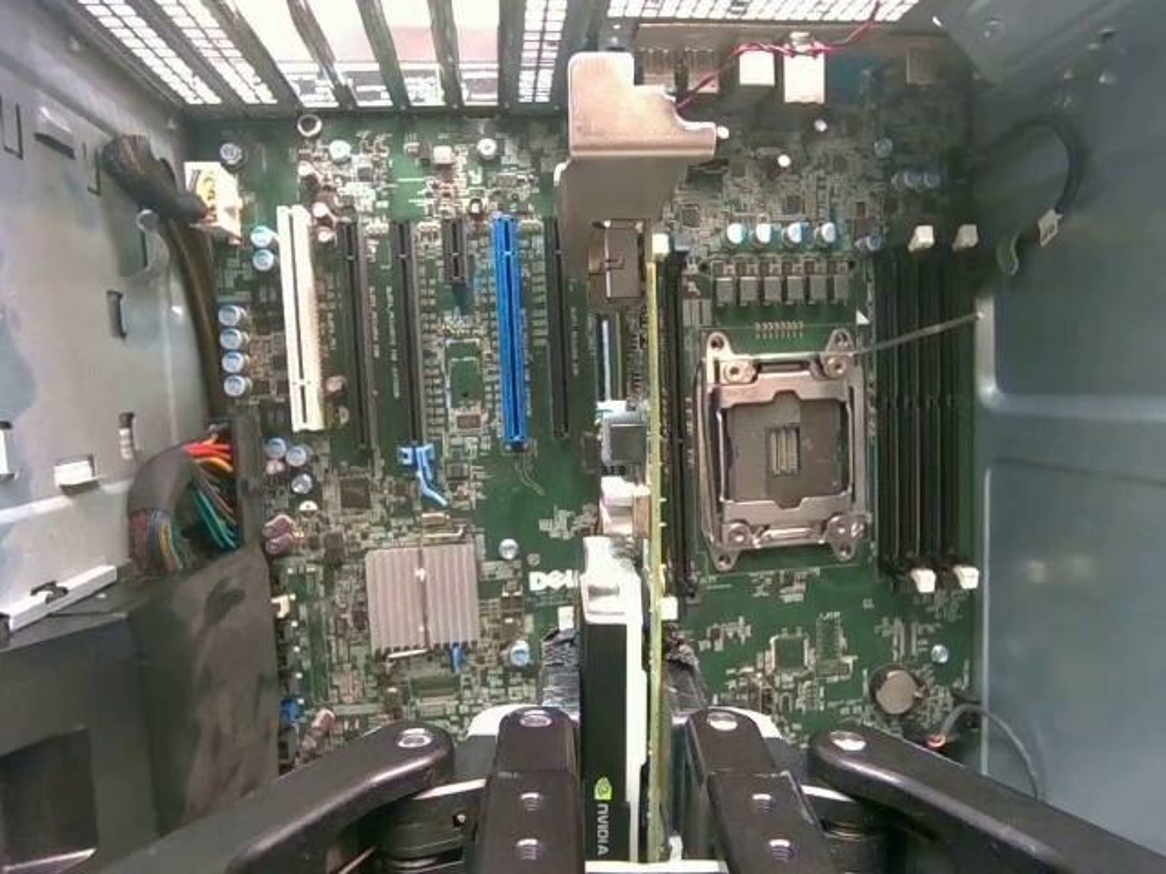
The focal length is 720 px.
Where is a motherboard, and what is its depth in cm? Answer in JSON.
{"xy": [443, 396], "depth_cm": 29.6}
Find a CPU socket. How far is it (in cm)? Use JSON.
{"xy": [778, 417], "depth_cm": 31.0}
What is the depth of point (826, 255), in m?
0.31
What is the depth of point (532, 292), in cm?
29.5
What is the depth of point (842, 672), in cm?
32.6
